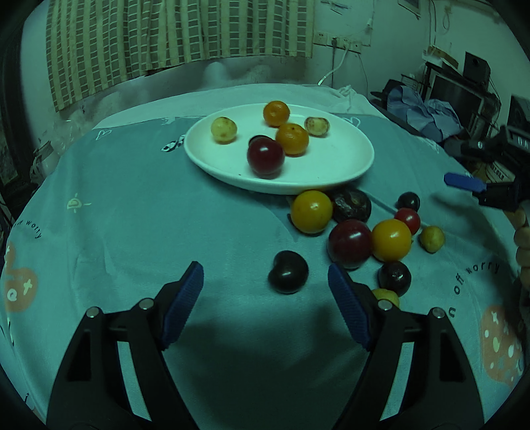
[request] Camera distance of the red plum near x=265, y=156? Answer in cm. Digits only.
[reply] 20.5
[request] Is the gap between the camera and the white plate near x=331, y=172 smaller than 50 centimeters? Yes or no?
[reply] Yes.
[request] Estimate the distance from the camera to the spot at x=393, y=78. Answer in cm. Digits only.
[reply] 100.6
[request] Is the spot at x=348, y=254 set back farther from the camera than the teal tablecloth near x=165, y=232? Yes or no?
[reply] No.
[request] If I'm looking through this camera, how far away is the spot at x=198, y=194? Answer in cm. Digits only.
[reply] 21.4
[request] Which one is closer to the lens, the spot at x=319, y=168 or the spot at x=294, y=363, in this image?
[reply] spot at x=294, y=363
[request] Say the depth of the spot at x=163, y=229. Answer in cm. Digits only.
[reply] 17.9
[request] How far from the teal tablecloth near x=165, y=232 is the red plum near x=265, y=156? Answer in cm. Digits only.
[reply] 12.5
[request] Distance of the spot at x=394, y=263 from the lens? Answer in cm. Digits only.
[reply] 13.4
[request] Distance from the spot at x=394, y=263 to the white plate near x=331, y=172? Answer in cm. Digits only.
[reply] 13.8
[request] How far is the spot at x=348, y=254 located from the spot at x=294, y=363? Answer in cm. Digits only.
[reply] 8.7
